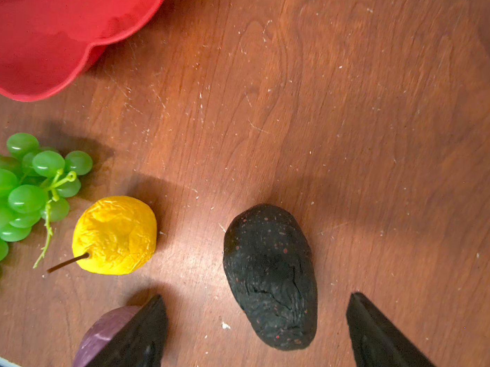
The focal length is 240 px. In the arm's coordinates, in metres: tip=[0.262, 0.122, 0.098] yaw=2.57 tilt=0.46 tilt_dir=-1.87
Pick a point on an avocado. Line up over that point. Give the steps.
Avocado: pixel (269, 277)
Where the gripper would land: (263, 268)
Gap right in the picture ≈ 0.003 m
Gap up in the picture ≈ -0.005 m
Picture right, in the arm's axes = (cos(yaw), sin(yaw)) = (cos(2.57), sin(2.57)) = (-0.841, 0.541)
Picture up, in the arm's axes = (-sin(yaw), cos(yaw)) = (-0.541, -0.841)
Move = gap right × picture right + gap up × picture up = 0.003 × (-0.841, 0.541) + (-0.005) × (-0.541, -0.841) = (0.000, 0.006) m
Goal = tip + move = (0.262, 0.122) + (0.000, 0.006) = (0.262, 0.128) m
Length of the move = √(0.000² + 0.006²) = 0.006 m
Lined up already (within 0.02 m)? 0.006 < 0.02, so yes
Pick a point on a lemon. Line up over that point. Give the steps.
Lemon: pixel (114, 235)
Where the gripper would land: (263, 268)
Gap right in the picture ≈ -0.097 m
Gap up in the picture ≈ 0.011 m
Picture right, in the arm's axes = (cos(yaw), sin(yaw)) = (cos(2.57), sin(2.57)) = (-0.841, 0.541)
Picture up, in the arm's axes = (-sin(yaw), cos(yaw)) = (-0.541, -0.841)
Move = gap right × picture right + gap up × picture up = -0.097 × (-0.841, 0.541) + 0.011 × (-0.541, -0.841) = (0.076, -0.062) m
Goal = tip + move = (0.262, 0.122) + (0.076, -0.062) = (0.338, 0.060) m
Length of the move = √(0.076² + (-0.062)²) = 0.098 m
Lined up already (within 0.02 m)? 0.098 ≥ 0.02, so no
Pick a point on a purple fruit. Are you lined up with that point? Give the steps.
Purple fruit: pixel (102, 331)
Where the gripper would land: (263, 268)
Gap right in the picture ≈ -0.116 m
Gap up in the picture ≈ -0.056 m
Picture right, in the arm's axes = (cos(yaw), sin(yaw)) = (cos(2.57), sin(2.57)) = (-0.841, 0.541)
Picture up, in the arm's axes = (-sin(yaw), cos(yaw)) = (-0.541, -0.841)
Move = gap right × picture right + gap up × picture up = -0.116 × (-0.841, 0.541) + (-0.056) × (-0.541, -0.841) = (0.128, -0.016) m
Goal = tip + move = (0.262, 0.122) + (0.128, -0.016) = (0.390, 0.106) m
Length of the move = √(0.128² + (-0.016)²) = 0.129 m
Lined up (within 0.02 m)? 0.129 ≥ 0.02, so no
